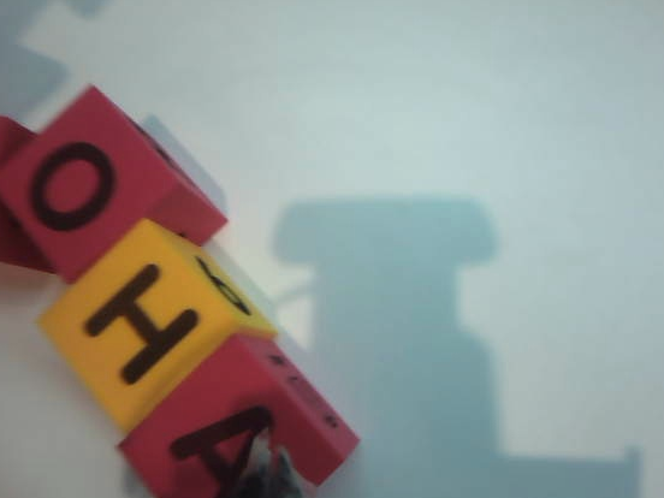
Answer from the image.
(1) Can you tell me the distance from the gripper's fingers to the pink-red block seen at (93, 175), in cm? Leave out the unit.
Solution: 13.0
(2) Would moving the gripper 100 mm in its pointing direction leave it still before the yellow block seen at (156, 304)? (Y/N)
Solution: N
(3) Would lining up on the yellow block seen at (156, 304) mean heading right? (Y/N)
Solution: N
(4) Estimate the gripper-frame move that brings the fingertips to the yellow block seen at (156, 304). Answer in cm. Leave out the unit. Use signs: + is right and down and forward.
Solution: [-4.5, 2.3, 7.6]
